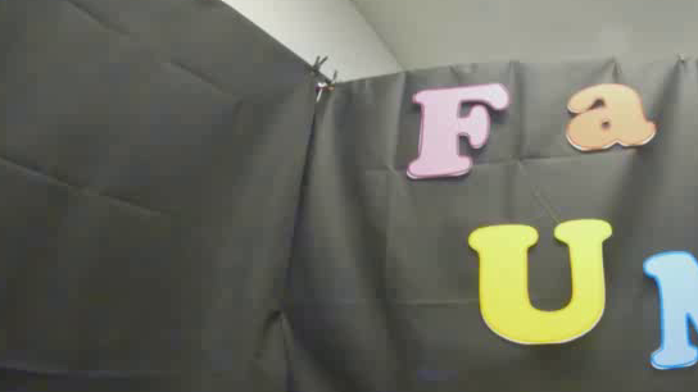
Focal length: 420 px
closest to lens, the spot at pixel (665, 203) or the spot at pixel (429, 220): the spot at pixel (665, 203)
depth to the spot at pixel (284, 382): 42.7 inches
range to the spot at pixel (508, 268): 37.4 inches
est. distance the spot at pixel (665, 203) to the spot at pixel (567, 146): 13.3 inches
proximity winner the spot at pixel (643, 334) vs the spot at pixel (221, 229): the spot at pixel (643, 334)
Distance (the spot at pixel (643, 334), the spot at pixel (221, 229)): 44.8 inches
